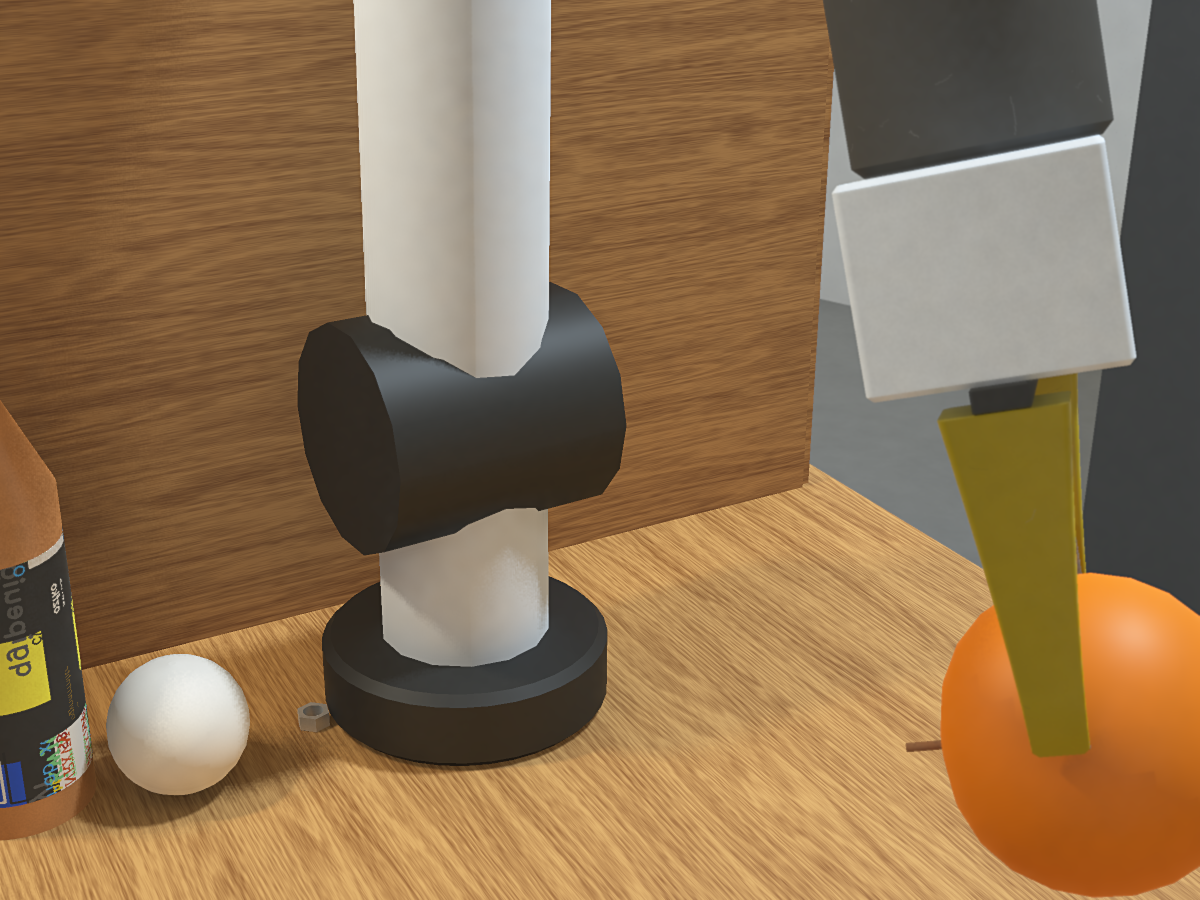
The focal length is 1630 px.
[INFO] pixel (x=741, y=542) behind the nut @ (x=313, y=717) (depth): 17.8 cm
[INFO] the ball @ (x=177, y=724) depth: 63.8 cm
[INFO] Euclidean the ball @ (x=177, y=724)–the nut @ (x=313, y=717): 8.4 cm
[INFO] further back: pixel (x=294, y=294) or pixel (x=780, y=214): pixel (x=780, y=214)
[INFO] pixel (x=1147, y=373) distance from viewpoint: 219.4 cm
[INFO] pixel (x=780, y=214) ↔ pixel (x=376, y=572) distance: 28.8 cm
